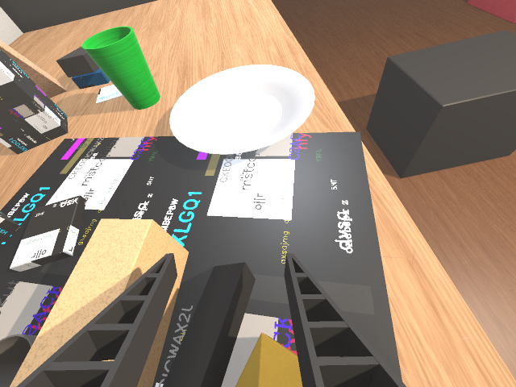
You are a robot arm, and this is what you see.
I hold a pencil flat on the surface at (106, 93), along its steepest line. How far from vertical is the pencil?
90 deg

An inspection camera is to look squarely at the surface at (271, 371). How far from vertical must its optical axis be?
0 deg

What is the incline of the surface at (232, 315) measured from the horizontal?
90 deg

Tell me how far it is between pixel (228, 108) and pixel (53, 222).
9.6 inches

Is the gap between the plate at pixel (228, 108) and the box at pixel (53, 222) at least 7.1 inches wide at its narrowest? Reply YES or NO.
NO

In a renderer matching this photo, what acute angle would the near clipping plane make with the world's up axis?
54 deg

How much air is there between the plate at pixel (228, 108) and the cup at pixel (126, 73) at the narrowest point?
2.6 inches

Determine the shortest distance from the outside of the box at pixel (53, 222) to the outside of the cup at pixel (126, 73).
6.9 inches

